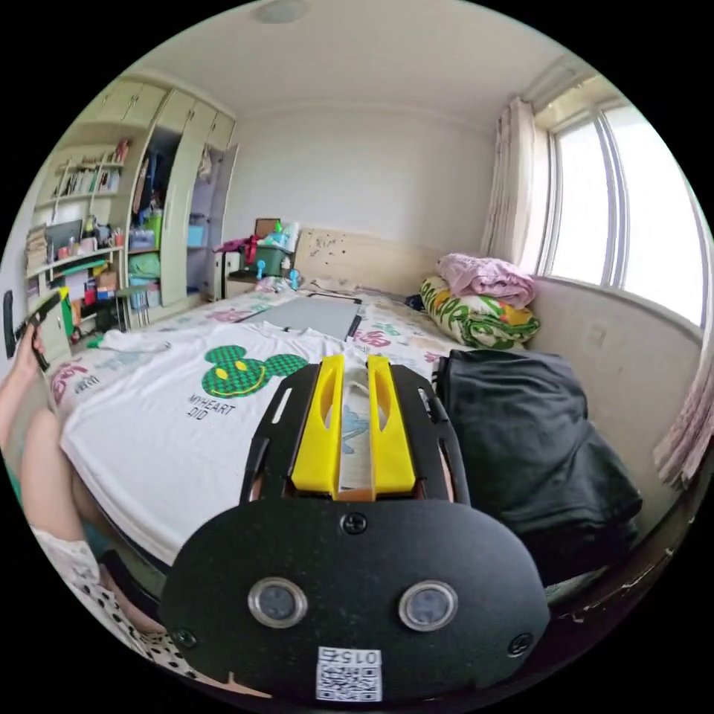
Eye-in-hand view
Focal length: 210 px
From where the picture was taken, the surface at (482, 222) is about 2.673 m away.
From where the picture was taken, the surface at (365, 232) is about 3.012 m away.
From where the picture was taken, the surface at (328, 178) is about 2.702 m away.
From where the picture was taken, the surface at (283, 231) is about 2.917 m away.
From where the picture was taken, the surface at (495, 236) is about 2.320 m away.
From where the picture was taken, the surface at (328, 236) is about 3.032 m away.
